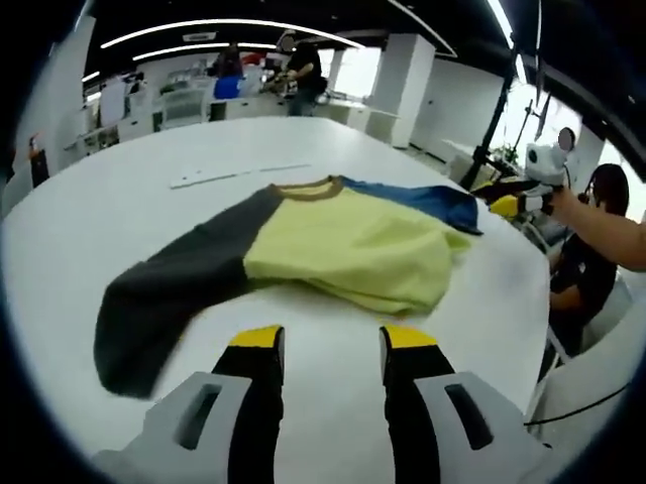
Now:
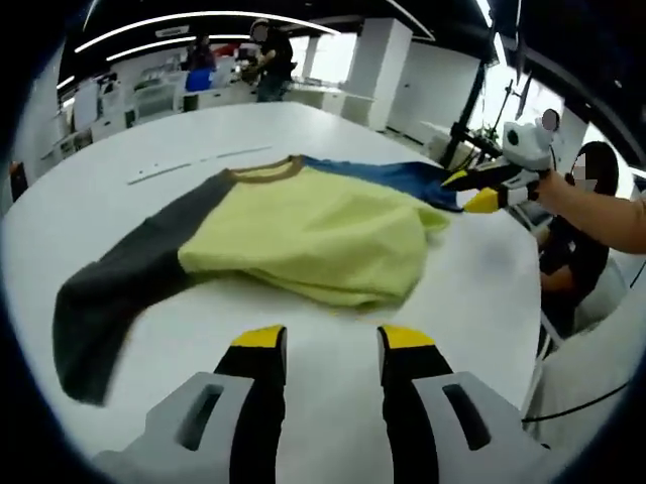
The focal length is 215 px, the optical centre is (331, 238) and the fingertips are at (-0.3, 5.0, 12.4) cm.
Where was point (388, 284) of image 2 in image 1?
[421, 296]
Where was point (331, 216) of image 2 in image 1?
[373, 236]
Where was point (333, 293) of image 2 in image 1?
[377, 301]
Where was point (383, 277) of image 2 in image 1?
[417, 290]
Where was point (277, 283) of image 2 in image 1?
[332, 292]
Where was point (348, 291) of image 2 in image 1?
[388, 300]
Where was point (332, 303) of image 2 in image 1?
[376, 309]
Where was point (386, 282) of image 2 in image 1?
[419, 294]
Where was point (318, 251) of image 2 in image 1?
[363, 265]
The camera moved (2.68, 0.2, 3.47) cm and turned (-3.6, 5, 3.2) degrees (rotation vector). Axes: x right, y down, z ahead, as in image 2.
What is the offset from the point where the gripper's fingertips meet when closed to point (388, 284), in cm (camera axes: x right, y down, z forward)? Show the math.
Same point in image 1: (421, 296)
Lens distortion: too large to triangulate
Depth ≈ 16.4 cm
Right of the camera ≈ 4.5 cm
Down from the camera ≈ 3.7 cm
Offset = (right, down, depth) - fingertips = (4.5, 3.7, 16.4) - (-0.3, 5.0, 12.4) = (4.8, -1.3, 4.0) cm
Would the fingertips close on that exact spot? no
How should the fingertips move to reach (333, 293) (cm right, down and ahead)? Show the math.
Same point in image 1: (377, 301)
Lens distortion: too large to triangulate
Depth ≈ 15.9 cm
Right of the camera = (x - centre x) · depth / focal length = (333 - 331) · 15.9 / 215 = 0.1 cm
Down from the camera = (y - centre y) · depth / focal length = (293 - 238) · 15.9 / 215 = 4.1 cm
Offset = (right, down, depth) - fingertips = (0.1, 4.1, 15.9) - (-0.3, 5.0, 12.4) = (0.4, -0.9, 3.5) cm
Would the fingertips close on that exact spot? no
